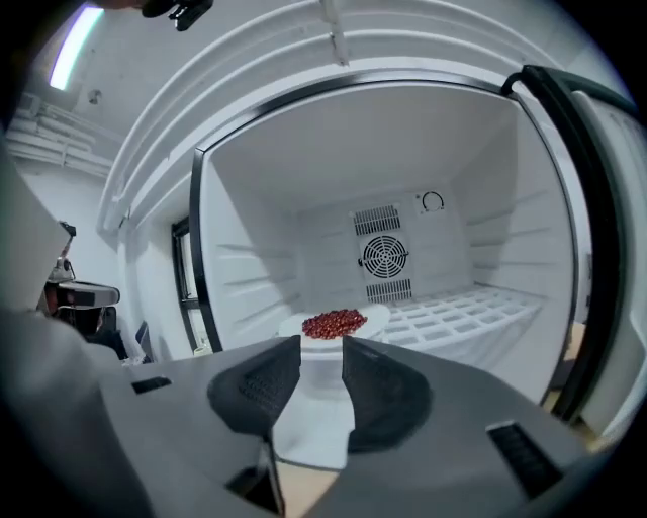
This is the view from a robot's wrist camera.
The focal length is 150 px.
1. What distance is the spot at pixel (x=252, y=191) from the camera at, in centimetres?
19.3 cm.
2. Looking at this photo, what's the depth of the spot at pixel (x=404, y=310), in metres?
0.212 m.
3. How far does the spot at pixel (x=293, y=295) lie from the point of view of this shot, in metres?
0.273 m.
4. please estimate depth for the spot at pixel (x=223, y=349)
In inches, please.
4.8 in.
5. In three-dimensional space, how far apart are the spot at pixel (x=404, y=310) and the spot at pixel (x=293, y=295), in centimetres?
18.9 cm.
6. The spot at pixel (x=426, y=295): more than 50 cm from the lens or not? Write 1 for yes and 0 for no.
0
